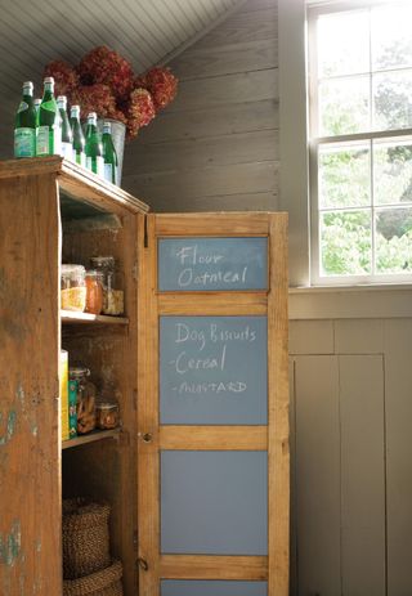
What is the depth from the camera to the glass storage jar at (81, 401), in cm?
240.4
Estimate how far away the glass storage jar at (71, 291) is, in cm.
226.0
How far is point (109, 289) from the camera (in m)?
2.549
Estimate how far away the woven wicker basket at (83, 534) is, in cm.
239.1
